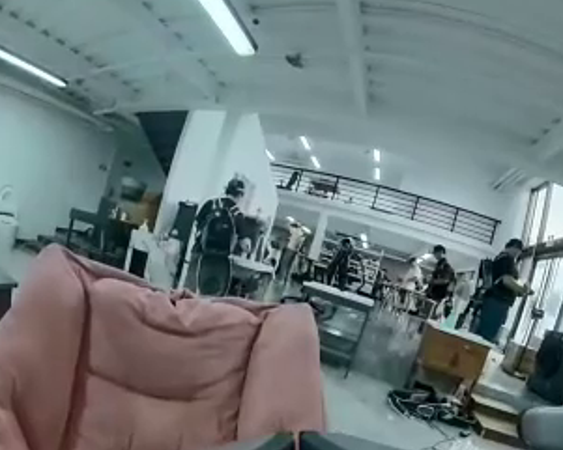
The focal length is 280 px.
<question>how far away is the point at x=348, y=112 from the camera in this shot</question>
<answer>Roughly 10.0 feet.</answer>
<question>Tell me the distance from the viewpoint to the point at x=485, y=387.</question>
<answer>Depth: 7.1 feet.</answer>
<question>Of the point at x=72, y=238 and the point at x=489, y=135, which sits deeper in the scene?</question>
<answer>The point at x=72, y=238 lies farther out.</answer>
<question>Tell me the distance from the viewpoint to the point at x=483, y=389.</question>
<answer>Roughly 7.1 feet from the viewpoint.</answer>
